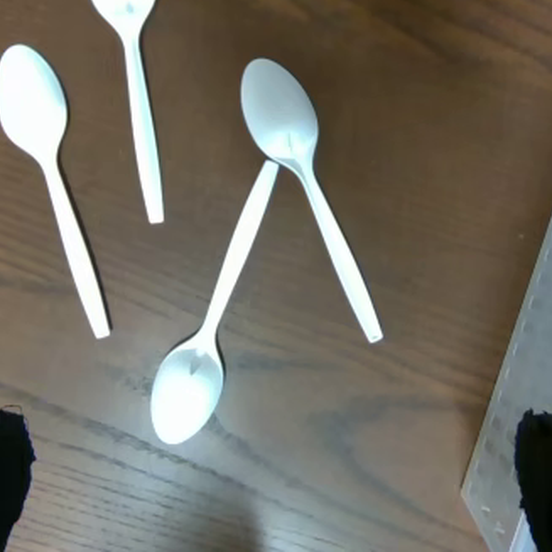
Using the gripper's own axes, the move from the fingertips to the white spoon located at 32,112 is 12.8cm left, 0.8cm up and 23.0cm forward.
